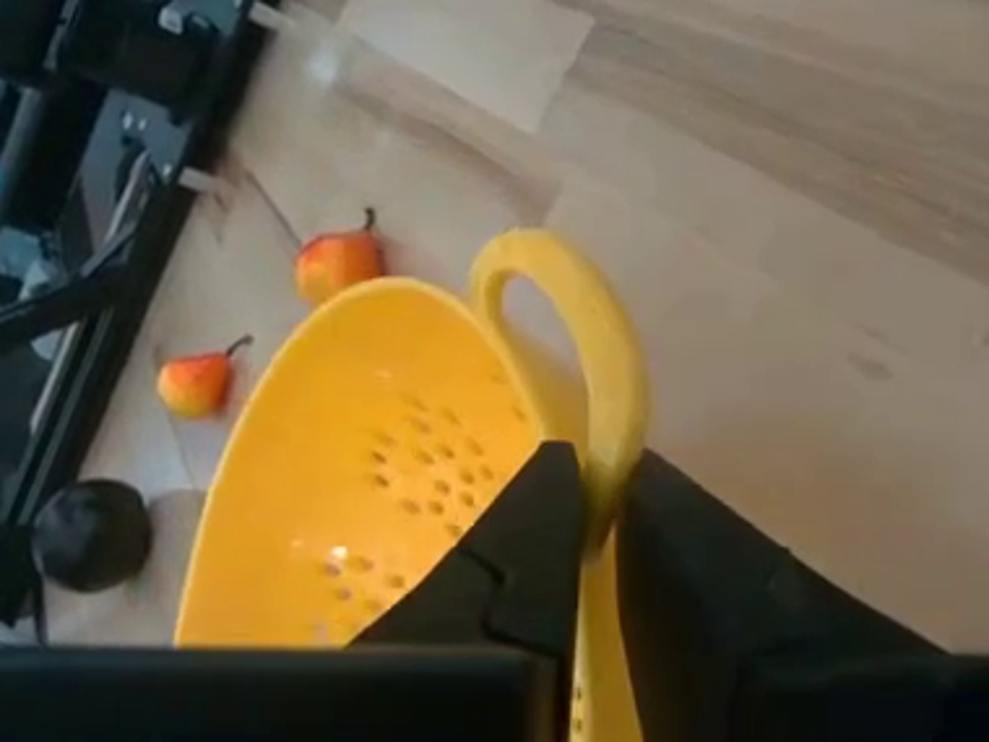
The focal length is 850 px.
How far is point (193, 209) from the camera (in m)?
0.534
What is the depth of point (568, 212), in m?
0.252
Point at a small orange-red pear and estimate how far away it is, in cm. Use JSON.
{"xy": [342, 259], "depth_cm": 32.2}
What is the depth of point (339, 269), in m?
0.321
